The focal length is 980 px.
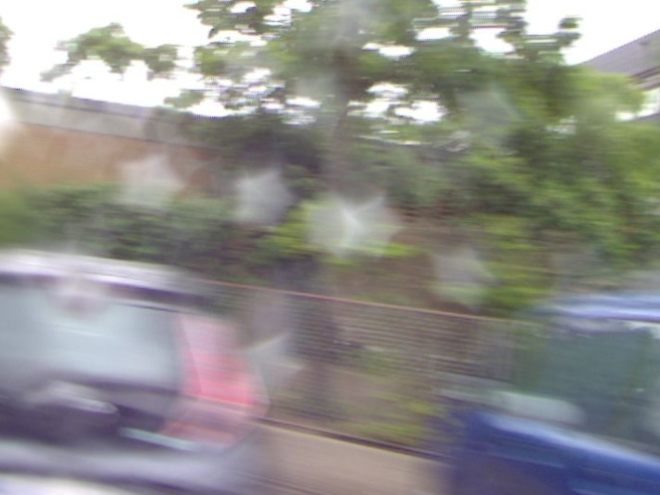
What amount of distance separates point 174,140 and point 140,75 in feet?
4.79

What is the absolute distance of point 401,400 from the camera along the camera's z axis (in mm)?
9289

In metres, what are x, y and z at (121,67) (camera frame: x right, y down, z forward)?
(-3.72, -3.08, 17.30)

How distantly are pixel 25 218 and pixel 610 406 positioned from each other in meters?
8.76

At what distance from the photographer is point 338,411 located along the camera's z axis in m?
10.9

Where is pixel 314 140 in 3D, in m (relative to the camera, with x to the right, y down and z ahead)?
(-0.33, -1.79, 17.43)

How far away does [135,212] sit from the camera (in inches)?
409

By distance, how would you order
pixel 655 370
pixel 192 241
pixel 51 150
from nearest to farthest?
pixel 655 370, pixel 192 241, pixel 51 150

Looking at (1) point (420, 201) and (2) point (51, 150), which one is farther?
(2) point (51, 150)

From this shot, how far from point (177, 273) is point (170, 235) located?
2.01 feet

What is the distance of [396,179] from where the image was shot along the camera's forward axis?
1827 centimetres

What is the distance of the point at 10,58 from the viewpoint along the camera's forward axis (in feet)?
56.6

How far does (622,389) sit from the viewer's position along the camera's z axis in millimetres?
3866

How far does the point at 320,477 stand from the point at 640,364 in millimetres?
3869

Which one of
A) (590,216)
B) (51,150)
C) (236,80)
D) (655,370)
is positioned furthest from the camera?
(51,150)

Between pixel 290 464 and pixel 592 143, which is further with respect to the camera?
pixel 592 143

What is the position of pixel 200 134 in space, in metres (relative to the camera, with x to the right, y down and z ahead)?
(-2.60, -2.15, 19.38)

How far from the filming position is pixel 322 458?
8047mm

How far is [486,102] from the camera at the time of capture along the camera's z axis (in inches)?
444

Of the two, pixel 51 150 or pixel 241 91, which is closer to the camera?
pixel 241 91

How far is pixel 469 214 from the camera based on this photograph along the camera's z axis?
18.5 m

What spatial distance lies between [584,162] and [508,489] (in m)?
15.3

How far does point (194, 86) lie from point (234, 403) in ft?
50.8
